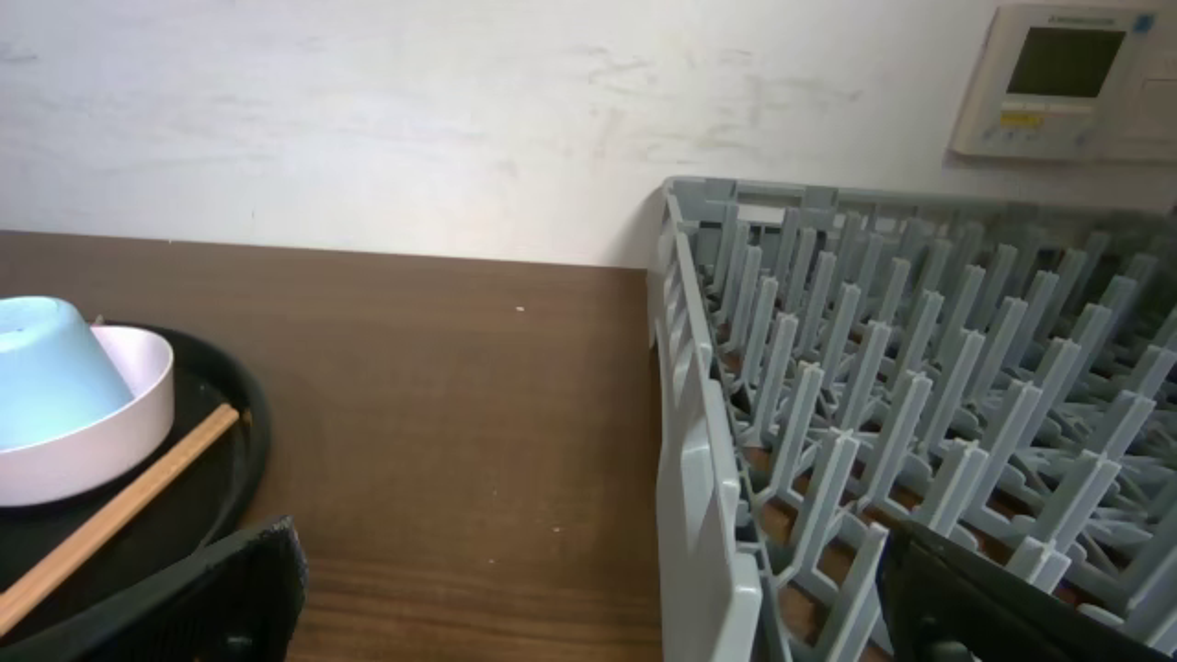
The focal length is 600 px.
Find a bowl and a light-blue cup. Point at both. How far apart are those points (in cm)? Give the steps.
Bowl: pixel (59, 467), depth ≈ 29.8 cm
Light-blue cup: pixel (63, 387), depth ≈ 30.2 cm
Offset across the image ≈ 4.0 cm
Depth offset = 30.2 − 29.8 = 0.4 cm
Straight-line distance = √(offset across the image² + depth offset²) = √(4.0² + 0.4²) = 4.0 cm
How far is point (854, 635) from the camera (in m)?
0.23
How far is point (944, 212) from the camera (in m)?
0.55
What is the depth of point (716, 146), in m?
0.57
